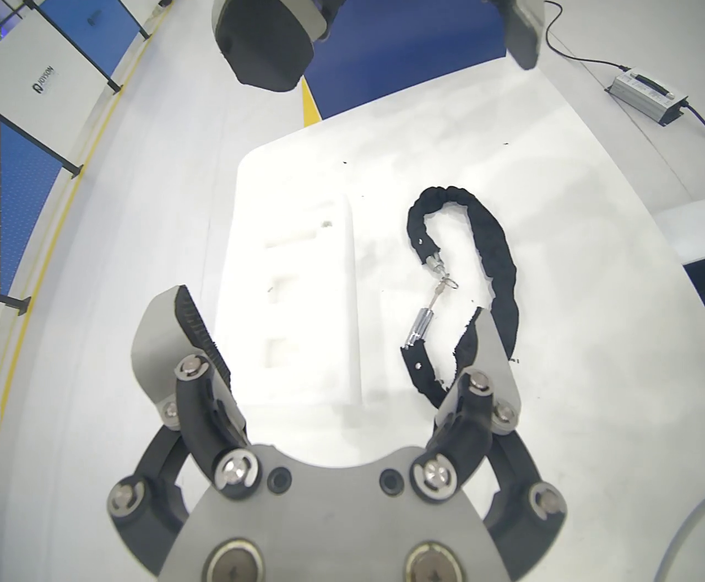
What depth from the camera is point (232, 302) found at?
0.39 m

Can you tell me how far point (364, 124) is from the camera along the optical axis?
0.49 meters

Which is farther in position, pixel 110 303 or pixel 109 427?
pixel 110 303

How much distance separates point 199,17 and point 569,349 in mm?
4904

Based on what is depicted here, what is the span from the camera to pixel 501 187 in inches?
14.13

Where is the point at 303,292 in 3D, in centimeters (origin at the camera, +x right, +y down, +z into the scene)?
(-4.6, -0.4, 36.3)

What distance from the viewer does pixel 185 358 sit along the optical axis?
0.09 meters

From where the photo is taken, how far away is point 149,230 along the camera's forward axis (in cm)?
165.0

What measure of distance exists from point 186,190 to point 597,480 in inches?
81.90

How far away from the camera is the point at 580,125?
0.35 m

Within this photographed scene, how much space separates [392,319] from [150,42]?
5.47 metres

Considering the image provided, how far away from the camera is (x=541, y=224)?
0.32m

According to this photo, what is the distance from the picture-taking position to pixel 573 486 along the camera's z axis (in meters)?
0.22

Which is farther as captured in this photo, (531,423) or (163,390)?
(531,423)

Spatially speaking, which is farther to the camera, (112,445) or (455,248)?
(112,445)

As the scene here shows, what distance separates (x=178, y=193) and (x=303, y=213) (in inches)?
67.07

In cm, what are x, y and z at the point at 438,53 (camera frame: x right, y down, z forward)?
(20.1, -47.9, 49.3)
